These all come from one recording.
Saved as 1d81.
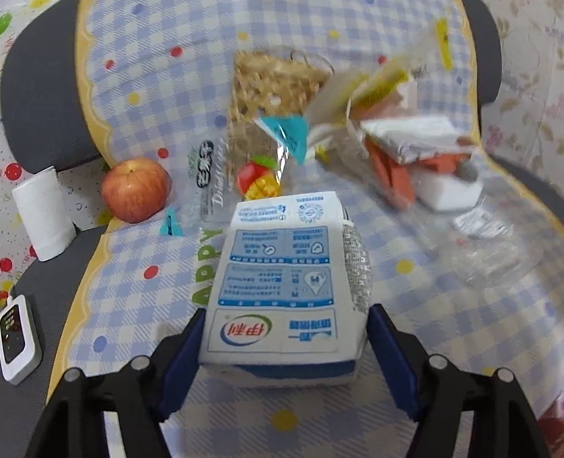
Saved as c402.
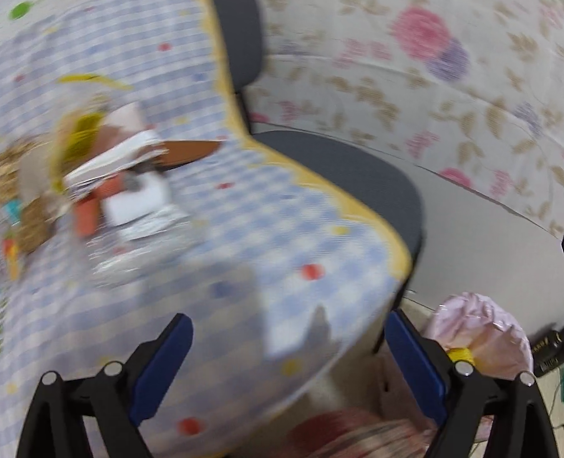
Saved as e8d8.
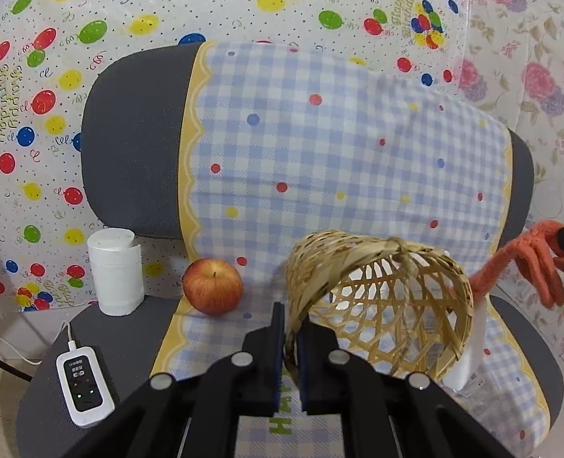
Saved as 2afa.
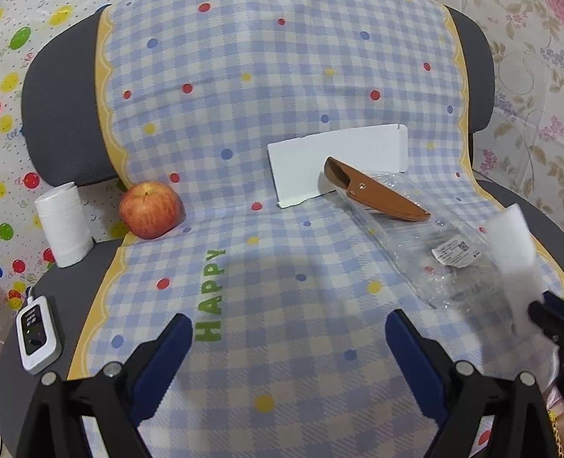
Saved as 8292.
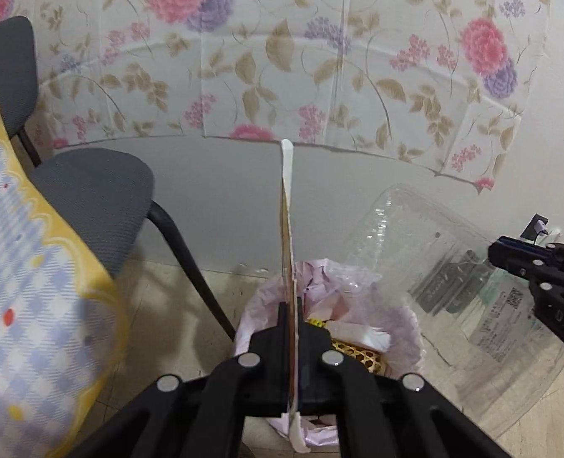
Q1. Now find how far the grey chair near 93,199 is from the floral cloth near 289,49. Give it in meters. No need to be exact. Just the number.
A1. 0.33

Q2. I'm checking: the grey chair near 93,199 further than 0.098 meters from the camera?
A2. yes

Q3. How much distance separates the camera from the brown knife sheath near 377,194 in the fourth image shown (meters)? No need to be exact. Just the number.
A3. 0.28

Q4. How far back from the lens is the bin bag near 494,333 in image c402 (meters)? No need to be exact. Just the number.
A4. 0.35

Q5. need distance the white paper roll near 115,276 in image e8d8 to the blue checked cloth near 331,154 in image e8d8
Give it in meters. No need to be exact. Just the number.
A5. 0.31

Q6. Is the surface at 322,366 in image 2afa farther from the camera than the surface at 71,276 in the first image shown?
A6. no

